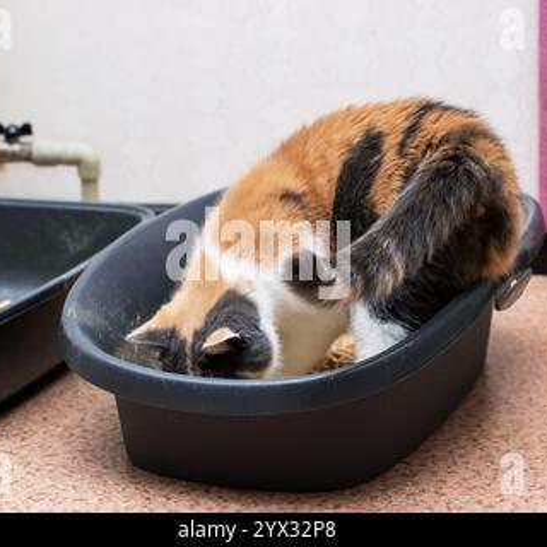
The calico cat at (390,258) lies at a distance from pixel (317,137) of about 0.9 ft.
The distance between the lens and pixel (317,137) is 5.0 ft.
Seen from the camera, pixel (465,2) lies at a depth of 6.0 ft.
